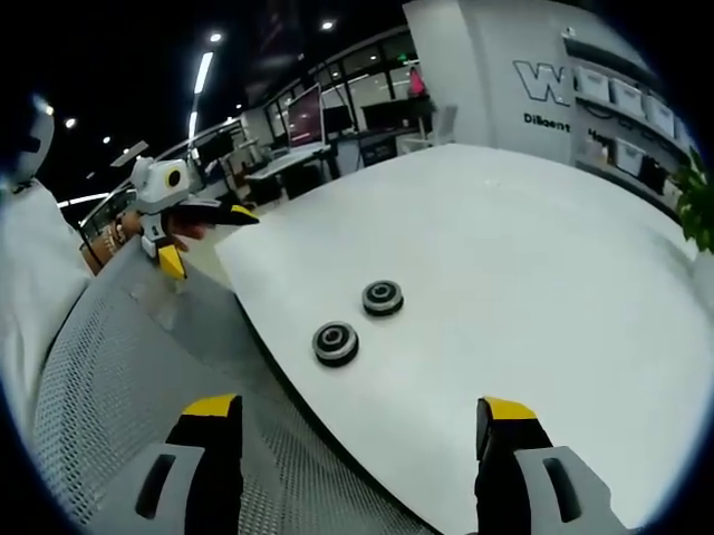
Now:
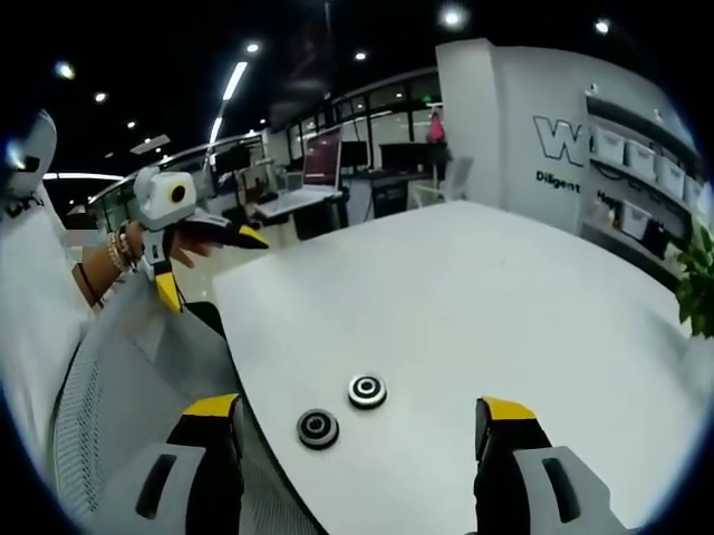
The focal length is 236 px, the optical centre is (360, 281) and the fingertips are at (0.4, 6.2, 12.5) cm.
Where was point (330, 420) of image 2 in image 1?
[348, 330]
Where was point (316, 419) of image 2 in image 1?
[332, 331]
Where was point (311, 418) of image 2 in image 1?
[327, 331]
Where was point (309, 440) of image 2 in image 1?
[326, 355]
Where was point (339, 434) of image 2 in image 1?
[358, 344]
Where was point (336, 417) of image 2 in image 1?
[353, 326]
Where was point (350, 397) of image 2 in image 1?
[365, 304]
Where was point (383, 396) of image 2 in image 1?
[399, 301]
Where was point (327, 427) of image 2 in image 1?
[345, 337]
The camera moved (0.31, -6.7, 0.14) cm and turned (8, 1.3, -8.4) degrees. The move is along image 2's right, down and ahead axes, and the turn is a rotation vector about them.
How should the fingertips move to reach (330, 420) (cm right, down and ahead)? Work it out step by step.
Same point in image 1: (348, 330)
Lens distortion: too large to triangulate
Estimated depth ≈ 20.9 cm
Right of the camera ≈ -3.0 cm
Down from the camera ≈ 14.1 cm
Offset = (right, down, depth) - fingertips = (-3.0, 14.1, 20.9) - (0.4, 6.2, 12.5) = (-3.4, 7.9, 8.4) cm
Between the fingers? no
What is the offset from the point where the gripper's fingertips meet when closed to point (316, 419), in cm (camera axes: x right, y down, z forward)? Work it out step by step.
Same point in image 1: (332, 331)
Lens distortion: too large to triangulate
Estimated depth ≈ 20.8 cm
Right of the camera ≈ -4.5 cm
Down from the camera ≈ 14.0 cm
Offset = (right, down, depth) - fingertips = (-4.5, 14.0, 20.8) - (0.4, 6.2, 12.5) = (-4.9, 7.8, 8.3) cm
Between the fingers? no
